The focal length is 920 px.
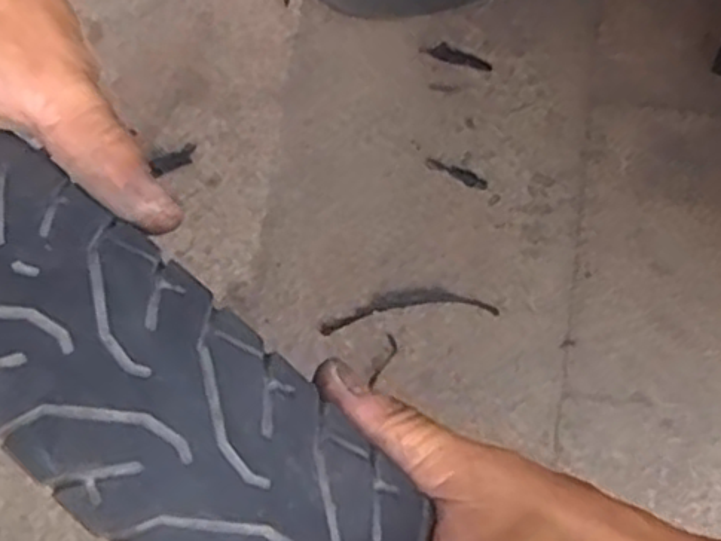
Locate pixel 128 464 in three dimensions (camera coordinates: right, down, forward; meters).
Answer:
(-0.055, 0.046, 0.216)

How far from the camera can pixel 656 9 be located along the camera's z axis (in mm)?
638

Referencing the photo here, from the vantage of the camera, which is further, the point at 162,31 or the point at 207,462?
the point at 162,31

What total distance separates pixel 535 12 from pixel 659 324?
0.746 feet

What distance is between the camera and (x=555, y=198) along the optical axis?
2.000ft

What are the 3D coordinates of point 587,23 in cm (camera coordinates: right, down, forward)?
(15.5, -16.9, 63.3)

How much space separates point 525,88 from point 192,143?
0.744 feet

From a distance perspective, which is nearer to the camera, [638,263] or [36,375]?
[36,375]

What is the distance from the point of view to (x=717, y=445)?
578mm

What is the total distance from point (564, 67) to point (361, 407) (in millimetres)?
434

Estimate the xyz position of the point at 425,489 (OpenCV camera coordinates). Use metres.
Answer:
(0.017, 0.058, 0.244)

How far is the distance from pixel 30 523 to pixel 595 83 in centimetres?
46.2

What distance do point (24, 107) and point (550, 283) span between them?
414 mm

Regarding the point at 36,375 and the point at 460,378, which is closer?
the point at 36,375

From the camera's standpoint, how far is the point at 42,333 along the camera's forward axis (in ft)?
0.73

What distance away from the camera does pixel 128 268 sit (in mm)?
233

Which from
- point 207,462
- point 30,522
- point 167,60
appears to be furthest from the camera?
point 167,60

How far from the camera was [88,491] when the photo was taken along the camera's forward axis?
21.7 centimetres

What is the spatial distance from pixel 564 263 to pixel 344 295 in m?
0.14

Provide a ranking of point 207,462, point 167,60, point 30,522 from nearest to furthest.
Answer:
point 207,462 → point 30,522 → point 167,60

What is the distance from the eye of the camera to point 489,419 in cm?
58.0

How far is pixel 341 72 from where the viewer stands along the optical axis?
626mm

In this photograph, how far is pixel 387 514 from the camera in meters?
0.23
